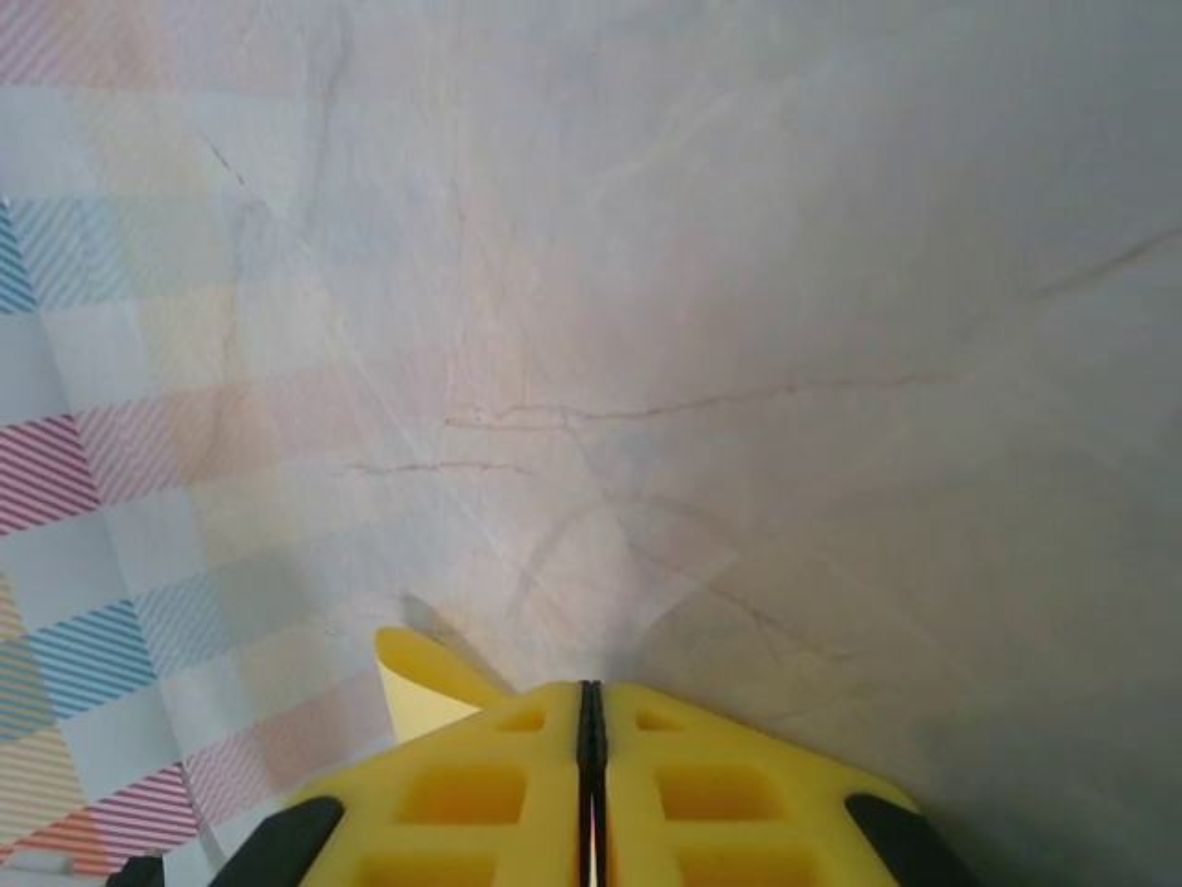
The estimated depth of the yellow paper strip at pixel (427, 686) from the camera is 12.6 centimeters.
